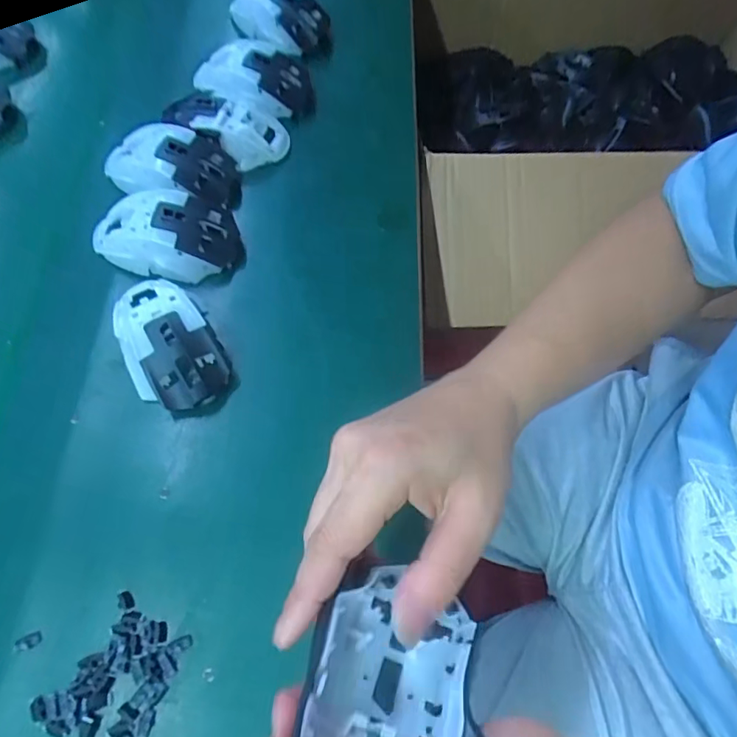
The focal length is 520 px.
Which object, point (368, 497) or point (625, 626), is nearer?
point (368, 497)

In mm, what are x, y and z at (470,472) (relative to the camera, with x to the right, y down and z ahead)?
(47, 47, 238)

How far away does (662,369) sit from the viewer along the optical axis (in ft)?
1.488

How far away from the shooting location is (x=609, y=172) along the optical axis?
1.732ft

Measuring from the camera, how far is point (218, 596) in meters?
0.327

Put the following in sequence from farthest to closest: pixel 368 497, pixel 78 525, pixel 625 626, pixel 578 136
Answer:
pixel 578 136 → pixel 625 626 → pixel 78 525 → pixel 368 497

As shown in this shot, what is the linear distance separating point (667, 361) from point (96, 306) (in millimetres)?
490

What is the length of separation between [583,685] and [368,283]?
349 millimetres

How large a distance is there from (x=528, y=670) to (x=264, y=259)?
392 millimetres

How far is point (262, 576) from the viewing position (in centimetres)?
33.4

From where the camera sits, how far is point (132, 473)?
360 mm

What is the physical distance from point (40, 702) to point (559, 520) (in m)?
0.384

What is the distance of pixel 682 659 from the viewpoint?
0.356 metres

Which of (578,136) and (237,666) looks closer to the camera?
(237,666)

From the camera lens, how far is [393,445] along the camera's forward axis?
235 millimetres

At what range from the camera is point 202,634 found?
317mm

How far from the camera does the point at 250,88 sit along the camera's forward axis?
1.648 ft

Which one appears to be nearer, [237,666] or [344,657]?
[344,657]

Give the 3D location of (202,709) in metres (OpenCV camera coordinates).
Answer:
(-0.096, 0.197, 0.300)

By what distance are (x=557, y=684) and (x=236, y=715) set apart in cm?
23.6

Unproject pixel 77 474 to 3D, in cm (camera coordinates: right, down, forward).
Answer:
(-20.3, 7.4, 36.1)

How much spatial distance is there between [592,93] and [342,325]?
58.5 centimetres

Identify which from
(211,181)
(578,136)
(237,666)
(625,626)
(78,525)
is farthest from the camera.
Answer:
(578,136)
